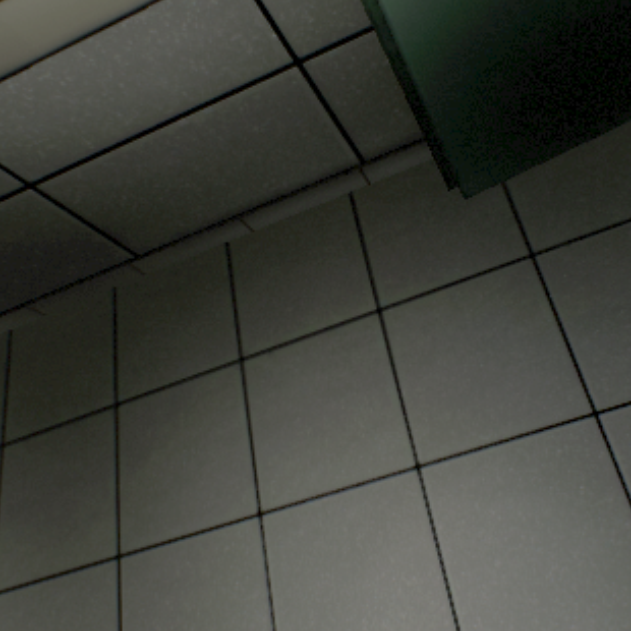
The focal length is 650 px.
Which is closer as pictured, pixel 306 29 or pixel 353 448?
pixel 306 29

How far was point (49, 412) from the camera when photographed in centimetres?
249

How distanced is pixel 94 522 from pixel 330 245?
119 centimetres

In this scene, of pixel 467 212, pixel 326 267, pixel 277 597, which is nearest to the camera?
pixel 277 597

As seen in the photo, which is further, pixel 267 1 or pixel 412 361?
pixel 412 361

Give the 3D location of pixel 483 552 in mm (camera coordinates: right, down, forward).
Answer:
(438, 603, 1693)

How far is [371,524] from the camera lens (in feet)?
6.04

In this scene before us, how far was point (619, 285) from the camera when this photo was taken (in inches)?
69.8

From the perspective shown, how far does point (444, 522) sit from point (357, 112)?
121 cm

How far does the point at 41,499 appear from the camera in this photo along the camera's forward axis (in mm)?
2357

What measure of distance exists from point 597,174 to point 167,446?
162 centimetres

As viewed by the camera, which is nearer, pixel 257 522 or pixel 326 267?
pixel 257 522

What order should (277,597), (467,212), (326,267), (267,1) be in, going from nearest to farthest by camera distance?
1. (267,1)
2. (277,597)
3. (467,212)
4. (326,267)

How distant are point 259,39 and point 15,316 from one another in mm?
1588

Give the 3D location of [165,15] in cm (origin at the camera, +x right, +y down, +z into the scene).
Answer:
(-36, -74, 157)

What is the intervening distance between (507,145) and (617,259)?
0.46 m

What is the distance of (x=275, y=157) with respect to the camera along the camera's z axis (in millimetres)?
2091

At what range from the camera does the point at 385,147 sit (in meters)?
2.13

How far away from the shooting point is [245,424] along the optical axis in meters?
2.12

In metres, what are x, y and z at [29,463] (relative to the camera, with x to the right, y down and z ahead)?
(-1.00, 0.51, 2.44)

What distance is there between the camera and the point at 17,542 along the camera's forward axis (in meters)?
2.33

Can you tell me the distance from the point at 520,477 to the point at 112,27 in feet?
5.04

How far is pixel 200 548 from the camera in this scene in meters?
2.04
